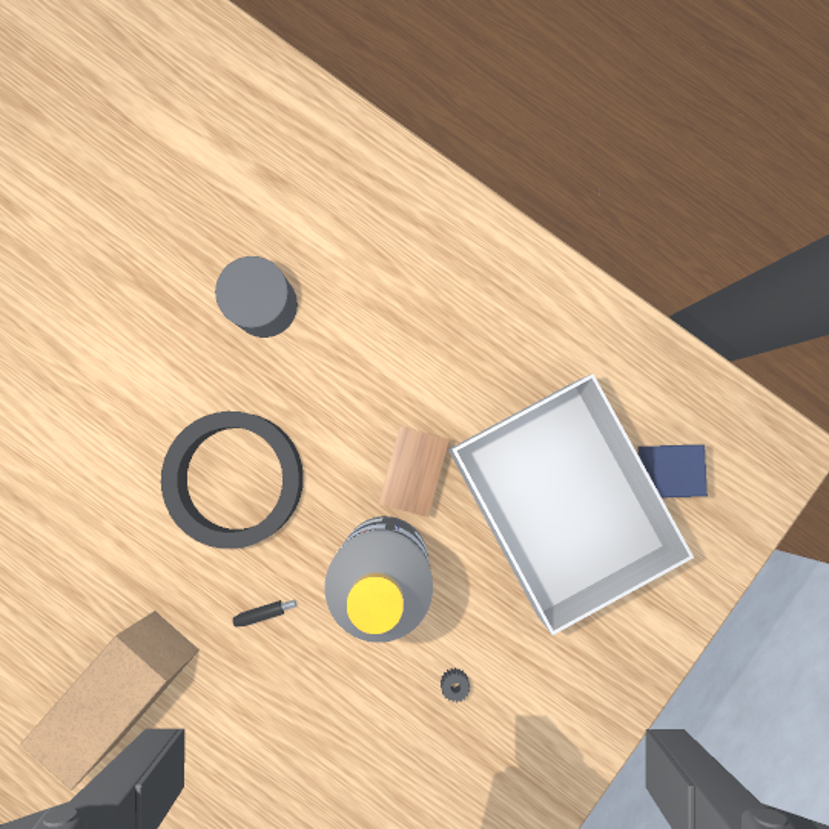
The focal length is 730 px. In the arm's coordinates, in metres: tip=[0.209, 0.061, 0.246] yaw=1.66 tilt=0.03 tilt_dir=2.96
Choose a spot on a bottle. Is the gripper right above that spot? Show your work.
Bottle: at (379, 581)
Going straight down, the gripper lands at: (410, 556)
Error right in the picture ~ -0.017 m
Error up in the picture ~ -0.007 m
Picture right, in the arm's axes = (cos(yaw), sin(yaw)) = (cos(1.66), sin(1.66)) = (-0.089, 0.996)
Picture up, in the arm's axes = (-sin(yaw), cos(yaw)) = (-0.996, -0.089)
Move = error right * picture right + error up * picture up = -0.017 * (-0.089, 0.996) + (-0.007) * (-0.996, -0.089) = (0.008, -0.016) m
Target = tip + move = (0.209, 0.061) + (0.008, -0.016) = (0.217, 0.045) m
Distance to move = sqrt(0.008**2 + (-0.016)**2) = 0.018 m
Lined up (within 0.02 m)? 0.018 < 0.02, so yes
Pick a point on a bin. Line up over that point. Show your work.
Bin: at (570, 504)
Going straight down, the gripper lands at: (410, 556)
Error right in the picture ~ 0.119 m
Error up in the picture ~ 0.022 m
Picture right, in the arm's axes = (cos(yaw), sin(yaw)) = (cos(1.66), sin(1.66)) = (-0.089, 0.996)
Picture up, in the arm's axes = (-sin(yaw), cos(yaw)) = (-0.996, -0.089)
Move = error right * picture right + error up * picture up = 0.119 * (-0.089, 0.996) + 0.022 * (-0.996, -0.089) = (-0.033, 0.117) m
Target = tip + move = (0.209, 0.061) + (-0.033, 0.117) = (0.176, 0.178) m
Distance to move = sqrt((-0.033)**2 + 0.117**2) = 0.122 m
Lined up to begin with (within 0.02 m)? 0.122 >= 0.02, so no
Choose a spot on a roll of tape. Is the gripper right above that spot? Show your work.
Roll of tape: at (181, 496)
Going straight down, the gripper lands at: (410, 556)
Error right in the picture ~ -0.166 m
Error up in the picture ~ 0.028 m
Picture right, in the arm's axes = (cos(yaw), sin(yaw)) = (cos(1.66), sin(1.66)) = (-0.089, 0.996)
Picture up, in the arm's axes = (-sin(yaw), cos(yaw)) = (-0.996, -0.089)
Move = error right * picture right + error up * picture up = -0.166 * (-0.089, 0.996) + 0.028 * (-0.996, -0.089) = (-0.013, -0.168) m
Target = tip + move = (0.209, 0.061) + (-0.013, -0.168) = (0.196, -0.107) m
Distance to move = sqrt((-0.013)**2 + (-0.168)**2) = 0.169 m
Lined up (within 0.02 m)? 0.169 >= 0.02, so no
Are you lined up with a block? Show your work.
Block: at (413, 472)
Going straight down, the gripper lands at: (410, 556)
Error right in the picture ~ 0.002 m
Error up in the picture ~ 0.047 m
Picture right, in the arm's axes = (cos(yaw), sin(yaw)) = (cos(1.66), sin(1.66)) = (-0.089, 0.996)
Picture up, in the arm's axes = (-sin(yaw), cos(yaw)) = (-0.996, -0.089)
Move = error right * picture right + error up * picture up = 0.002 * (-0.089, 0.996) + 0.047 * (-0.996, -0.089) = (-0.047, -0.002) m
Target = tip + move = (0.209, 0.061) + (-0.047, -0.002) = (0.162, 0.059) m
Distance to move = sqrt((-0.047)**2 + (-0.002)**2) = 0.047 m
Lined up (within 0.02 m)? 0.047 >= 0.02, so no
